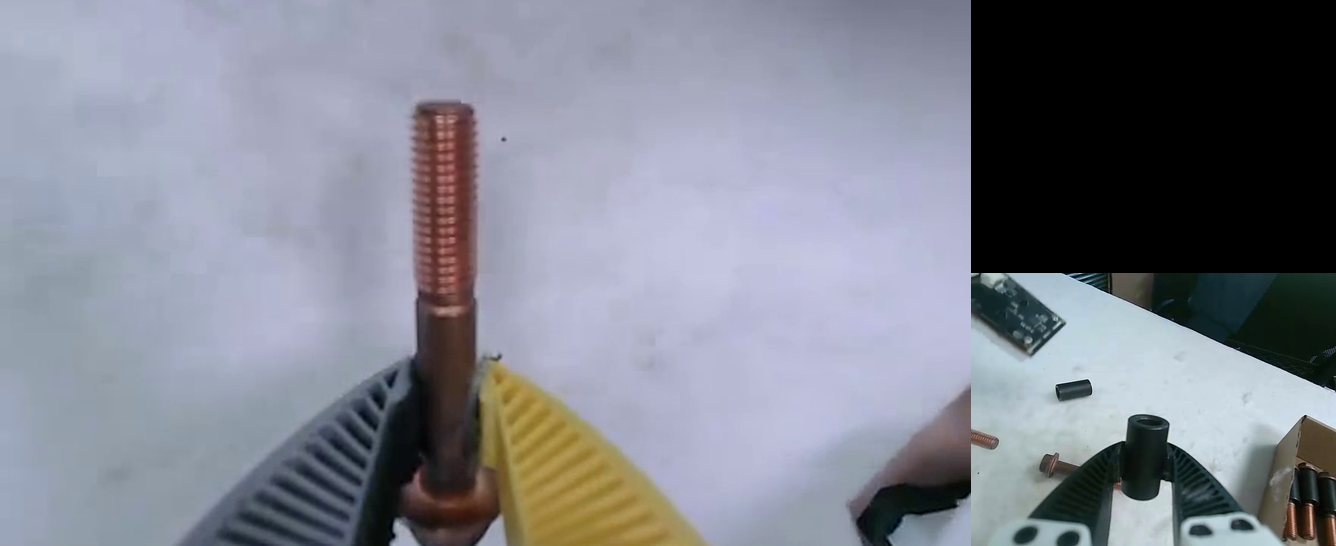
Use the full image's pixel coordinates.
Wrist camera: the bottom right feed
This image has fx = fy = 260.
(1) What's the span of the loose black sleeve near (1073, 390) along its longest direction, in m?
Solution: About 0.035 m, I think.
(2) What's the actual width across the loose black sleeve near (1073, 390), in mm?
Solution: I'd estimate 17 mm.
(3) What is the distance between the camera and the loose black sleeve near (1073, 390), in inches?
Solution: Roughly 10.3 in from the viewpoint.
